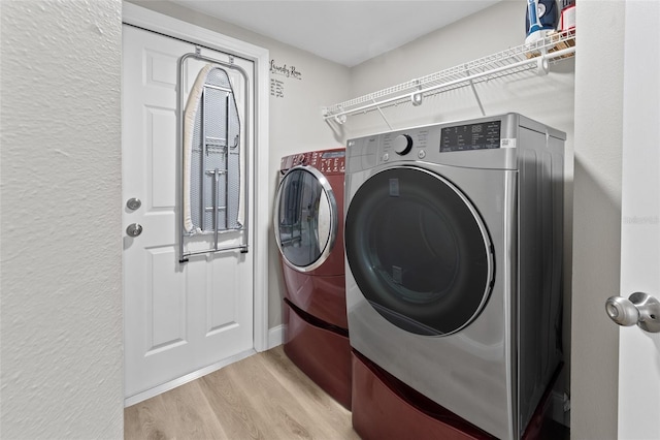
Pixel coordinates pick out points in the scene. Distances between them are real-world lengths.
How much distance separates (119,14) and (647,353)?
3.27 feet

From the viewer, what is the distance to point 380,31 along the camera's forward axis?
2145mm

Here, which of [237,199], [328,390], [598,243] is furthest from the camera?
[237,199]

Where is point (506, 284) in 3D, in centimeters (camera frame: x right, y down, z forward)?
(53, 19, 95)

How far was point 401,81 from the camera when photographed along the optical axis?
234 cm

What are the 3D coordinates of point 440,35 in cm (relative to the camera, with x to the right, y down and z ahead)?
(73, -122, 209)

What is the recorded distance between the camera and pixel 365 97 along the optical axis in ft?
7.24

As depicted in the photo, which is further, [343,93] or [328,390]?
[343,93]

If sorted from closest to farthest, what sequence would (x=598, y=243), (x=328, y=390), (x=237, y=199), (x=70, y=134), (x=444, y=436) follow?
(x=70, y=134)
(x=598, y=243)
(x=444, y=436)
(x=328, y=390)
(x=237, y=199)

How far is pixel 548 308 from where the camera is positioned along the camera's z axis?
124 centimetres

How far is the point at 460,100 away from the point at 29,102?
216 cm

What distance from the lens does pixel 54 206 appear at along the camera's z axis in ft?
0.90

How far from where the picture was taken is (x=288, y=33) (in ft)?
7.17

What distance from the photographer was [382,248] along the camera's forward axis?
1297 millimetres

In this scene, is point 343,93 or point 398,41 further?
point 343,93

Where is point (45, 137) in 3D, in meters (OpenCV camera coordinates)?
(-0.24, -0.07, 0.27)

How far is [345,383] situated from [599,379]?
45.4 inches

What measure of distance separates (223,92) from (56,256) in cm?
203

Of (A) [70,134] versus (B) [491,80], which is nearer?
(A) [70,134]

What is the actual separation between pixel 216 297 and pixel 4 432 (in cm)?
197

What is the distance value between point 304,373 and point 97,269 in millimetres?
1926

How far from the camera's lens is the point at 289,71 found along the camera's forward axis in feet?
7.76

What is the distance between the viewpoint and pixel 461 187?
3.33 feet
